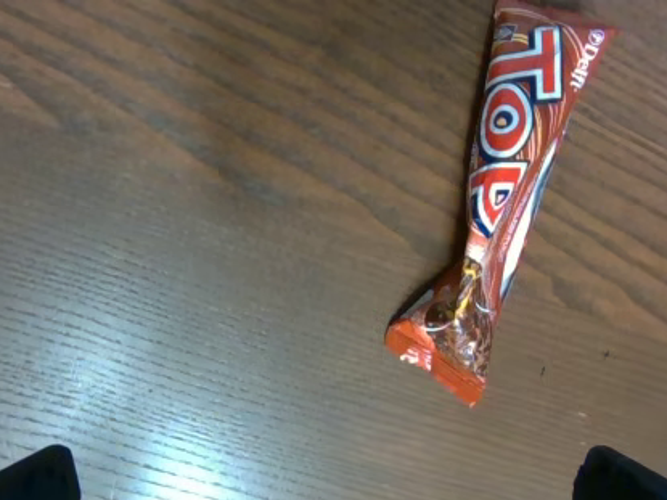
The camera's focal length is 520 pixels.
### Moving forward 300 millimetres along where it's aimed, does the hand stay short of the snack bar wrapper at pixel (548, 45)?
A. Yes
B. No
B

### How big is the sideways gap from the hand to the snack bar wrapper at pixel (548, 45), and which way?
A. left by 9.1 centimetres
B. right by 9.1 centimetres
B

